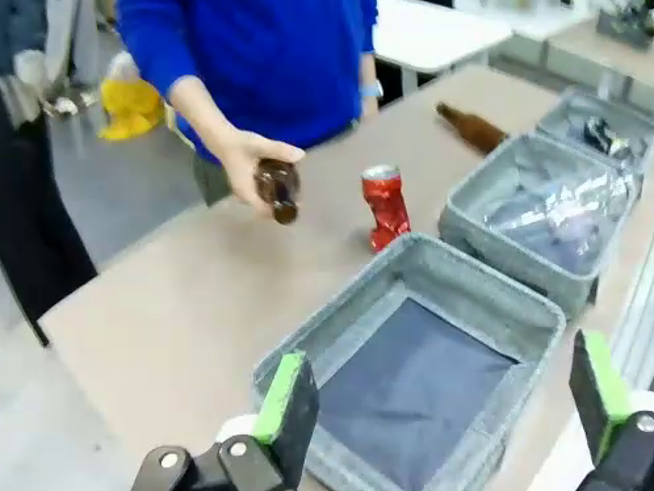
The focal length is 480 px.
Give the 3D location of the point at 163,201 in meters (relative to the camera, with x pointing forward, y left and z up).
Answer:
(1.974, 0.708, 0.185)

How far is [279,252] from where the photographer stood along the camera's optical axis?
66.9 cm

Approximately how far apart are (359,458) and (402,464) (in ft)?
0.145

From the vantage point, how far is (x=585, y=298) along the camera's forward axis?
546 mm

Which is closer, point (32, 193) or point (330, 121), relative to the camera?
point (330, 121)

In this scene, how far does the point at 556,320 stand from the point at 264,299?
35.5 cm

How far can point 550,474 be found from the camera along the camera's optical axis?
0.543 meters

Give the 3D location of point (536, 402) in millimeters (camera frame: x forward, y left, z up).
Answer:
(488, -236, -182)

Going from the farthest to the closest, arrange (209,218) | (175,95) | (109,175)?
(109,175), (209,218), (175,95)

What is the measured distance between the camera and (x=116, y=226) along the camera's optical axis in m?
1.860

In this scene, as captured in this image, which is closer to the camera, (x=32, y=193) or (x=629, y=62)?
(x=32, y=193)

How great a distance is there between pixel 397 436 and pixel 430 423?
38mm

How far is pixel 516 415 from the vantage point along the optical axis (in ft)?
1.315

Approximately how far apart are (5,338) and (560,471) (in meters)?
1.772

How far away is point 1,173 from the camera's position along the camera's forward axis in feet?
3.238

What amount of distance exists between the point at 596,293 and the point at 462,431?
29.0 cm

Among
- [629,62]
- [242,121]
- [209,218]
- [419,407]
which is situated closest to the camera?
[419,407]

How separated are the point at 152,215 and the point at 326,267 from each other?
1457 mm

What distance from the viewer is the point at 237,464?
0.297ft

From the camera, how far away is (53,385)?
1345 millimetres

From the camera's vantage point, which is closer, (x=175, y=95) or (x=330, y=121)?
(x=175, y=95)

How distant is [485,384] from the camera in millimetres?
501

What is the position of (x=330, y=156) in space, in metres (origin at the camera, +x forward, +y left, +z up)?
(0.843, -0.005, 0.158)
